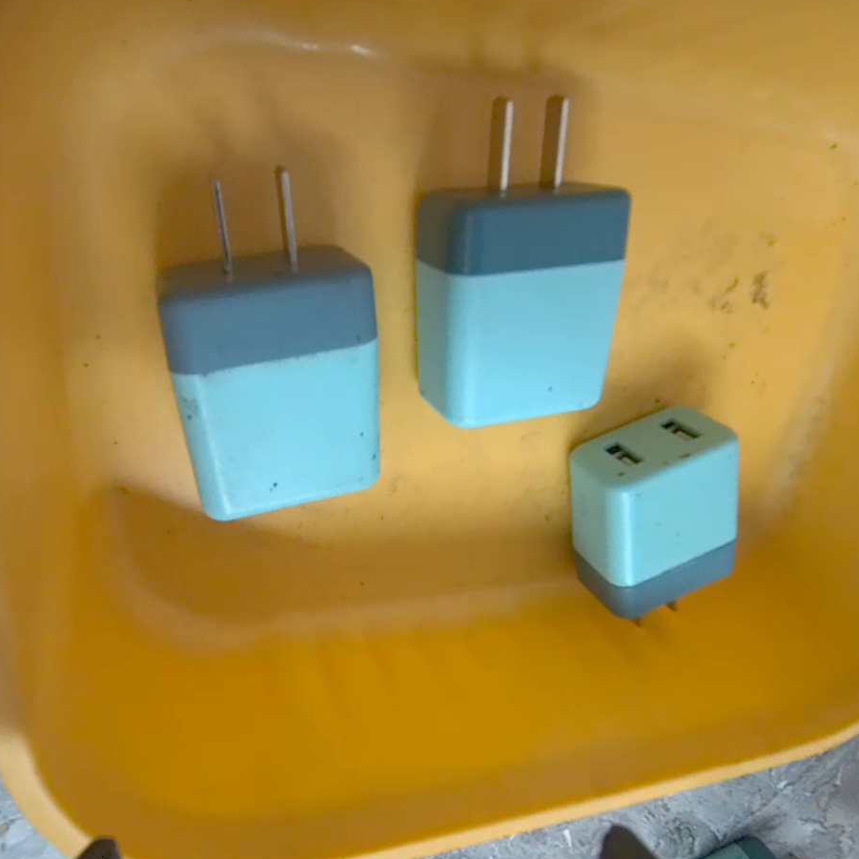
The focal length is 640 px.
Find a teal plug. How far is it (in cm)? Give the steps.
Location: (653, 480)
Endpoints: (652, 415), (659, 605)
Size in the image = √((659 − 652)² + (605 − 415)²) = 190 px
True size ≈ 5.2 cm
Depth = focal length × true size ÷ size in the image = 640 × 5.2 ÷ 190 = 17.5 cm
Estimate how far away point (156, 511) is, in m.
0.159
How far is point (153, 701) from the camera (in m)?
0.151
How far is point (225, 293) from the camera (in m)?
0.118
